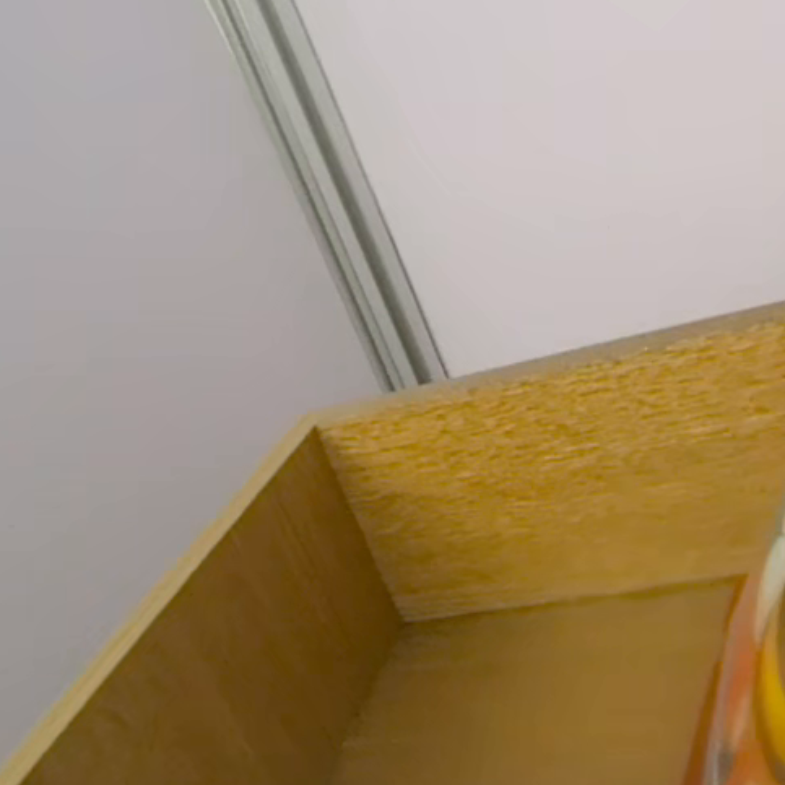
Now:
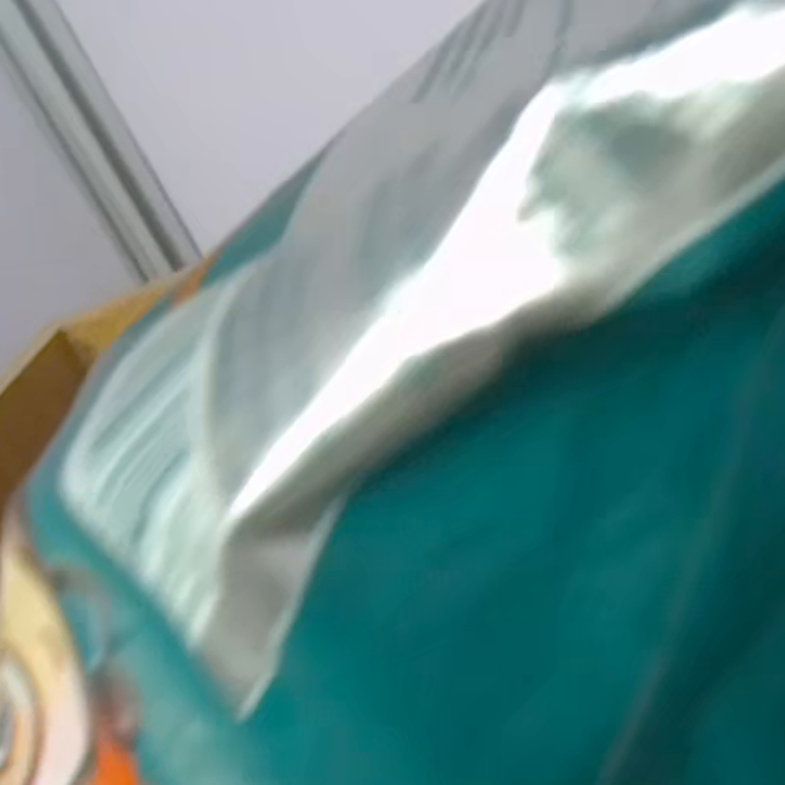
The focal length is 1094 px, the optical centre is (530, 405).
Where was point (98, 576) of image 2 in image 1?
moved
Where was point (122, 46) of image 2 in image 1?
[372, 88]
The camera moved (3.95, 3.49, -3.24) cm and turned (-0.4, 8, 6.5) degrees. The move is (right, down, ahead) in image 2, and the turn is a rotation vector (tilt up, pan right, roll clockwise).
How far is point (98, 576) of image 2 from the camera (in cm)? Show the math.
In image 1: it moved, so can't triangulate
Estimated depth ≈ 9.5 cm
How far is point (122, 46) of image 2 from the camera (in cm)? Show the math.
In image 1: (372, 88)
Lens distortion: small, but non-square pixels can throw off triangulation
Estimated depth ≈ 57.0 cm
